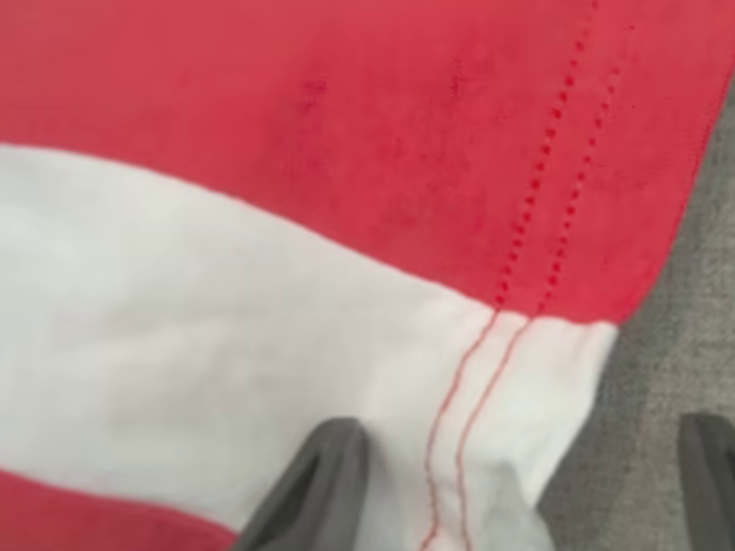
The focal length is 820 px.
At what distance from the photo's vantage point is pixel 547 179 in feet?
0.35

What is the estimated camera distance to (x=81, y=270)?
115 millimetres

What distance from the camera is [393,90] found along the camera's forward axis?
0.367 feet

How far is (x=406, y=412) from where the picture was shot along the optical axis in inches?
4.17

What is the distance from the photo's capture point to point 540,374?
101 millimetres

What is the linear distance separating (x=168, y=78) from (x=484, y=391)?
0.204 ft

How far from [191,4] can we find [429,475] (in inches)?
2.94

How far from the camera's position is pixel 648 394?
0.11m

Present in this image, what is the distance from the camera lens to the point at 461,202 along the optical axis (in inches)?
4.28

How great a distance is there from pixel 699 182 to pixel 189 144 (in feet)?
0.23

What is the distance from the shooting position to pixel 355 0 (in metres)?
0.12

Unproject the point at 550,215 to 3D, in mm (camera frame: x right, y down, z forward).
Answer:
(24, -8, 105)

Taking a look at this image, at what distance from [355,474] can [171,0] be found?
0.242 ft

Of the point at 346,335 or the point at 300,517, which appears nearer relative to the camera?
the point at 300,517

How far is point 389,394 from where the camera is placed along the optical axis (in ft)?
0.35

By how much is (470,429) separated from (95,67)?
75 mm

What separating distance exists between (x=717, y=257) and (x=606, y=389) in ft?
0.08

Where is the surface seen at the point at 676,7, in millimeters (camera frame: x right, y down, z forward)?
(40, -35, 105)

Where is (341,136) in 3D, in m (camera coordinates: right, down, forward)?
(-0.003, -0.018, 0.113)
